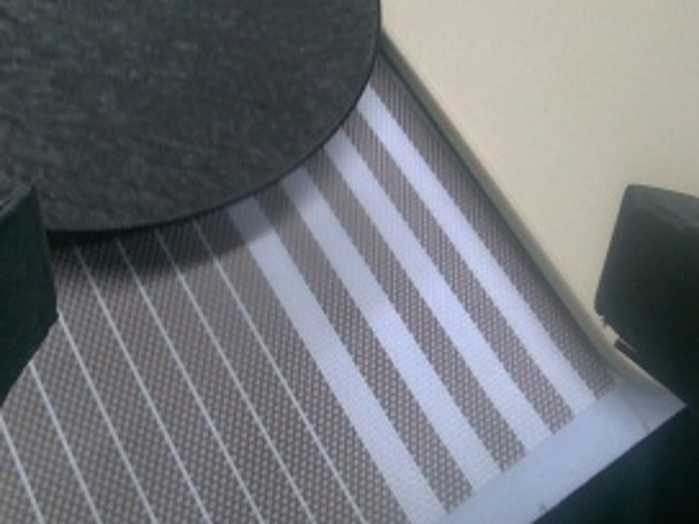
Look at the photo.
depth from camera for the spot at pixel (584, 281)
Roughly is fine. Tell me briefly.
Somewhere near 21 cm.
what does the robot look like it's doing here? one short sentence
The gripper is open above a table setting, possibly about to pick something up or having just put it down, but one frame doesn't show which.
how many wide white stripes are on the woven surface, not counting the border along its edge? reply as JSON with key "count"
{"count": 4}
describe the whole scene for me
A dark round plate-like object sits on a brown-grey woven mat with white stripes, some thin and some wide. The mat lies on a plain cream surface, with a dark area at the bottom right. Two dark gripper fingers come in from the left and right edges, with nothing visibly held between them.
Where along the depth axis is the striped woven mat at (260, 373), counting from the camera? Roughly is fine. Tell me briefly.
About 17 cm.
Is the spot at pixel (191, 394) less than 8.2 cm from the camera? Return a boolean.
False
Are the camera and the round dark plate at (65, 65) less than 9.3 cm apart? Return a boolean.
False
